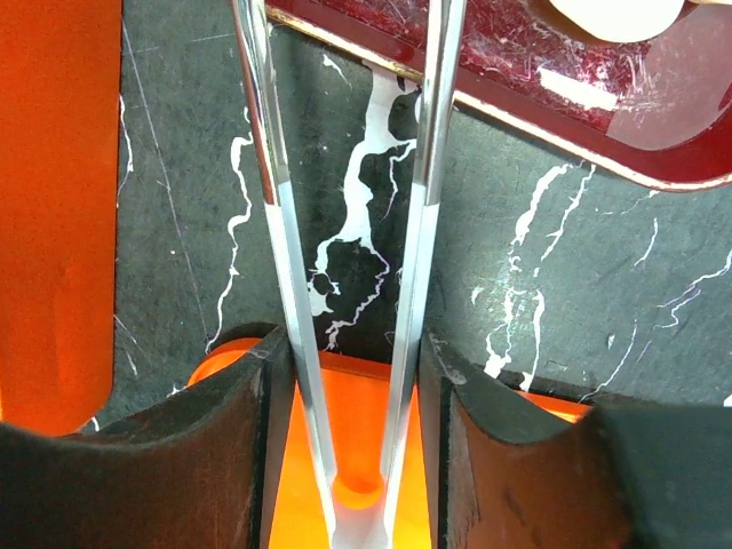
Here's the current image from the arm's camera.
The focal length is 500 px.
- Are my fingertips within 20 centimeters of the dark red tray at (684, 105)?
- Yes.
